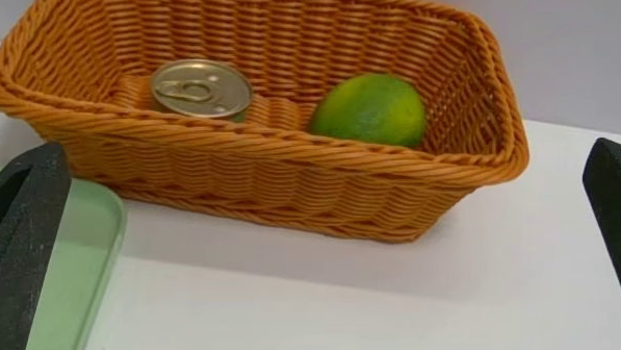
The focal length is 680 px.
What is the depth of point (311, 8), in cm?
48.5
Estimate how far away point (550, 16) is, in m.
0.499
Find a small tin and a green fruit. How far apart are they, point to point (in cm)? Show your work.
Small tin: pixel (199, 85), depth ≈ 44.7 cm
Green fruit: pixel (369, 111), depth ≈ 40.8 cm
Gap across the image ≈ 10.9 cm
Depth gap = 44.7 - 40.8 = 3.9 cm
Straight-line distance = sqrt(gap across the image^2 + depth gap^2) = sqrt(10.9^2 + 3.9^2) = 11.6 cm
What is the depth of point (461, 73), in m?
0.468
